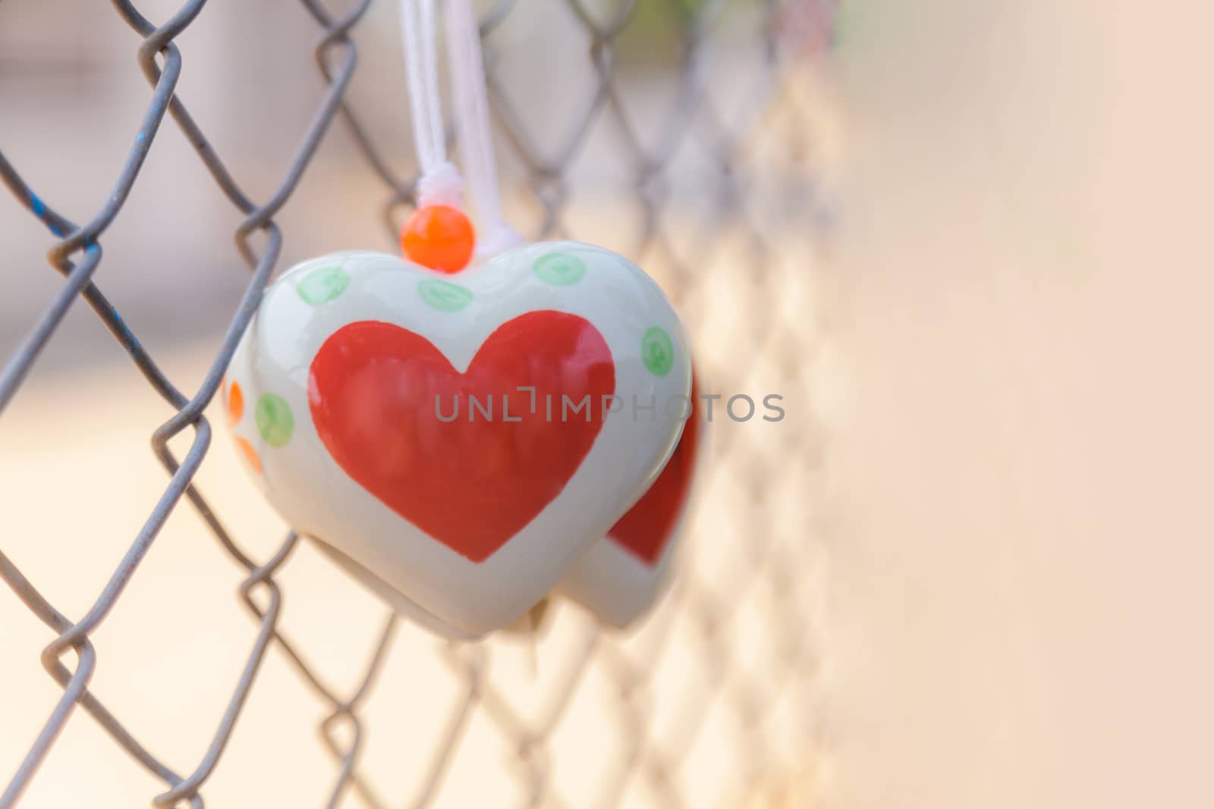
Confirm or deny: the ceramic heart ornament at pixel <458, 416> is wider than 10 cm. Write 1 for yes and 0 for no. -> 0
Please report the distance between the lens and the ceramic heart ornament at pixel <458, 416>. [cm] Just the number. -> 17.5
